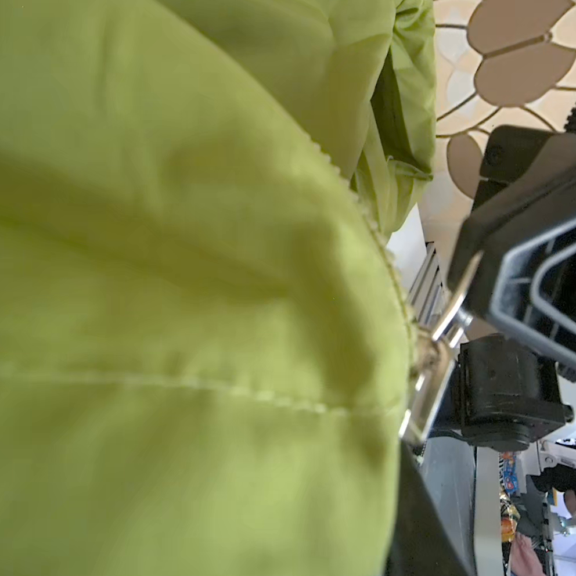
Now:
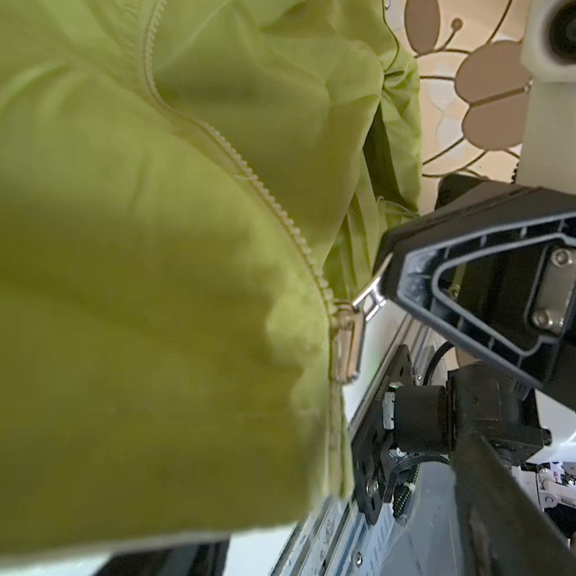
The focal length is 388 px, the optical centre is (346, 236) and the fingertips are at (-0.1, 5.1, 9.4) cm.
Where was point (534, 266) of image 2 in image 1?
out of view
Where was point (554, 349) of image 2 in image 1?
out of view
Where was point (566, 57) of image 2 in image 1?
out of view
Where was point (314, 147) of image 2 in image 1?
[316, 95]
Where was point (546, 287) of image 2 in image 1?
out of view
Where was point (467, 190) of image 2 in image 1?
[536, 147]
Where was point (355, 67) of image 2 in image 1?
[363, 0]
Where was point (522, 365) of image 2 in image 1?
out of view
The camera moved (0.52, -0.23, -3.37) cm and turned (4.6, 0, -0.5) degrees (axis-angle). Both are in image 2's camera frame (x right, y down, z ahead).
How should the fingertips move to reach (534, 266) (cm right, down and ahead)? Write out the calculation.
Same point in image 1: out of view, so can't triangulate
Depth by eye ≈ 13.6 cm
Right of the camera = (x - centre x) · depth / focal length = (534 - 346) · 13.6 / 388 = 6.6 cm
Down from the camera = (y - centre y) · depth / focal length = (266 - 236) · 13.6 / 388 = 1.1 cm
Offset = (right, down, depth) - fingertips = (6.6, 1.1, 13.6) - (-0.1, 5.1, 9.4) = (6.7, -4.0, 4.2) cm
Between the fingers? no
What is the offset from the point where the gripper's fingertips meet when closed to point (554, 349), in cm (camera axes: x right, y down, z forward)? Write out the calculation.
Same point in image 1: out of view, so can't triangulate
Depth by eye ≈ 13.7 cm
Right of the camera ≈ 7.3 cm
Down from the camera ≈ 3.7 cm
Offset = (right, down, depth) - fingertips = (7.3, 3.7, 13.7) - (-0.1, 5.1, 9.4) = (7.4, -1.4, 4.3) cm
Between the fingers? no
